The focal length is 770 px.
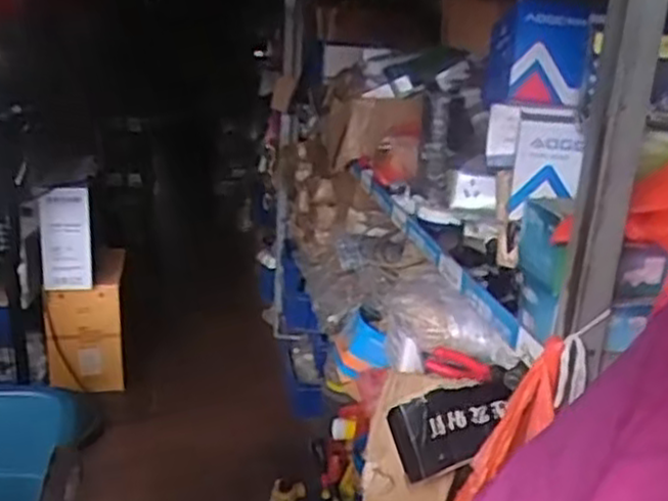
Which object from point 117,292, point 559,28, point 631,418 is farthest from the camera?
point 117,292

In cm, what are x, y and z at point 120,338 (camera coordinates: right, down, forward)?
(-66.8, 27.7, 238.0)

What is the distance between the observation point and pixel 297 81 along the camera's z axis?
2069 millimetres

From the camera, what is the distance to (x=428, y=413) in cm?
91.1

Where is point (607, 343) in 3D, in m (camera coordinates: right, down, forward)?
(0.222, 0.075, 0.623)

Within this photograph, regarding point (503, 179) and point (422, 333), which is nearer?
point (503, 179)

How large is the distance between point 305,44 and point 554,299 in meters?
1.362

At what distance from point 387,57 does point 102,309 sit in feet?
4.008

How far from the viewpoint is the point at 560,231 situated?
61.1 cm

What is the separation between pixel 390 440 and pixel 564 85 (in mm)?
465

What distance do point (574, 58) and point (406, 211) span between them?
36.9cm

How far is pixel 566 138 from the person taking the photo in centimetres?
74.2

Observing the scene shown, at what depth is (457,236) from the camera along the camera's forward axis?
1052 millimetres

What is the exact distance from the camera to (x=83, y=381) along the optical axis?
243.5cm

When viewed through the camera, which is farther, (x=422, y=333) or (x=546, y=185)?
(x=422, y=333)

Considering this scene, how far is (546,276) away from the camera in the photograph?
649 millimetres

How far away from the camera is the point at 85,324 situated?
2.374 m

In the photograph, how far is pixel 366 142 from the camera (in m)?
1.370

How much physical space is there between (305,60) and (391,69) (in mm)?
359

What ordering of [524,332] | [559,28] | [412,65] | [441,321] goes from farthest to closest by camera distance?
[412,65]
[441,321]
[559,28]
[524,332]

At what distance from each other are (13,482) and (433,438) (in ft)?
1.593

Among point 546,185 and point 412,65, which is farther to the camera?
point 412,65

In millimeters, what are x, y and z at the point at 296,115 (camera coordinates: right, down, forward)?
(-115, -408, 2349)
